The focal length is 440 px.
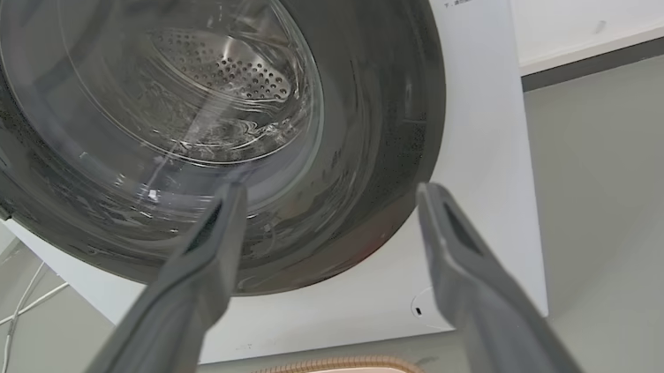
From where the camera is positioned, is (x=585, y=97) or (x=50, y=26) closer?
(x=50, y=26)

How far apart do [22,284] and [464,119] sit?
135.3cm

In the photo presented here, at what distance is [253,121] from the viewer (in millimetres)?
463

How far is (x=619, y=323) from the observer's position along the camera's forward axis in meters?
0.566

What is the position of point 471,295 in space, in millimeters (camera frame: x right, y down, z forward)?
(26, 20, 82)

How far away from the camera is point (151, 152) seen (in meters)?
0.489

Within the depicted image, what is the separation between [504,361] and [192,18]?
40.3 cm

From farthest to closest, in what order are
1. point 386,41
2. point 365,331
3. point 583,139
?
1. point 583,139
2. point 365,331
3. point 386,41

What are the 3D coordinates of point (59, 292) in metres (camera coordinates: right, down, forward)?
(-0.717, 0.278, 1.122)

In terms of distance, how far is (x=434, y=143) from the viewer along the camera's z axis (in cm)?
34.7

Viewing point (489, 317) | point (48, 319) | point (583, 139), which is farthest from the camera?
point (48, 319)

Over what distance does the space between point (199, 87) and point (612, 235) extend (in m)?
0.630

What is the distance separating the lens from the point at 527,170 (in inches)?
16.57

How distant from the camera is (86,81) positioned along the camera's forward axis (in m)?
0.435

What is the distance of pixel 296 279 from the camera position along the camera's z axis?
19.15 inches

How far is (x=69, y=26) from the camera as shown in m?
0.389

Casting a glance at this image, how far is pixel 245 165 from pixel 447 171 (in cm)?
21.9

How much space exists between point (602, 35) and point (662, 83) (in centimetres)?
15.1

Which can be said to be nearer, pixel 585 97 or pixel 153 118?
pixel 153 118

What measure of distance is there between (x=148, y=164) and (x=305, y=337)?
343 mm

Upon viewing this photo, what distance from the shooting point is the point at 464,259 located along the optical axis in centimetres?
8.6

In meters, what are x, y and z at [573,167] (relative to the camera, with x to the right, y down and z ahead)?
(0.438, -0.036, 0.791)

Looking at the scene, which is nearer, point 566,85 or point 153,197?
point 153,197
